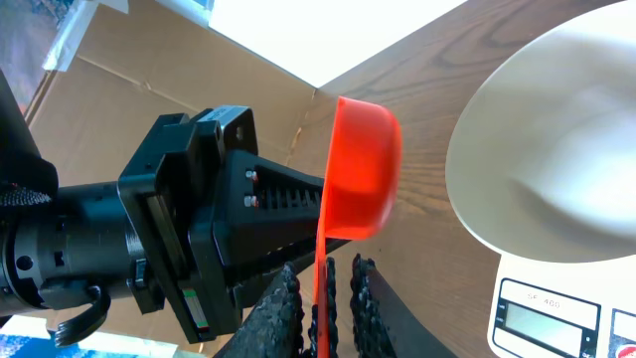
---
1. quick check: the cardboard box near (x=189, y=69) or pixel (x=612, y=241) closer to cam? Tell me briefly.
Pixel (x=612, y=241), it seems.
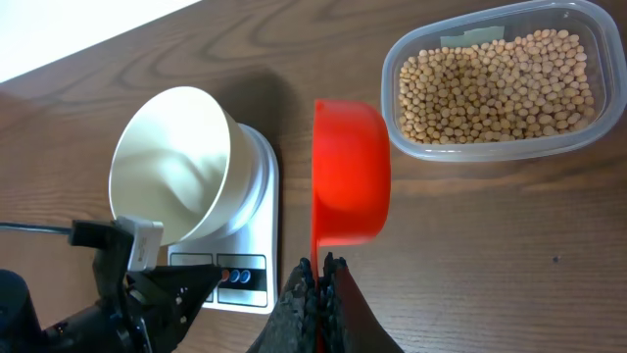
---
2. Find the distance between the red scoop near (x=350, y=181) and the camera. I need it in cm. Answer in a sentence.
It's 9.3 cm away.
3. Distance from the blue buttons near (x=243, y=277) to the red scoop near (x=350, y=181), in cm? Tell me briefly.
Roughly 29.5 cm.
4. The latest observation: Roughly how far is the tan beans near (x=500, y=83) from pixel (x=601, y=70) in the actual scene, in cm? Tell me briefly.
Approximately 6.1 cm.
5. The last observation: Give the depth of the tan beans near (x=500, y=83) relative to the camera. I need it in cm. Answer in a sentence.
It's 25.3 cm away.
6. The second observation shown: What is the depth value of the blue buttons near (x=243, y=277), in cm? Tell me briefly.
Roughly 35.2 cm from the viewpoint.
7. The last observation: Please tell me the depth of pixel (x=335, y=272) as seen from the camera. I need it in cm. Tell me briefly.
Looks like 8.3 cm.
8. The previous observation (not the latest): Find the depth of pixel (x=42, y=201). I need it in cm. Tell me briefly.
13.3 cm, roughly.
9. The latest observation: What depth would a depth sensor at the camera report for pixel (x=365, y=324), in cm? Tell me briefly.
Estimated at 6.3 cm.
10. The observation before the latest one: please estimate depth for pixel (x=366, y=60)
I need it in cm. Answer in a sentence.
It's 74.8 cm away.
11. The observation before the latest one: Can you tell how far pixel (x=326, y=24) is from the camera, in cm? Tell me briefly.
About 68.3 cm.
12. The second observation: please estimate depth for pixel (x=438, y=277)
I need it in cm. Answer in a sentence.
The camera is 28.9 cm from pixel (x=438, y=277).
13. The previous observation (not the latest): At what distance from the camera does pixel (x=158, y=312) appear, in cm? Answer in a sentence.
It's 79.8 cm away.
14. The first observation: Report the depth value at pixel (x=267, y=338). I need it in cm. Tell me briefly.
Roughly 6.4 cm.
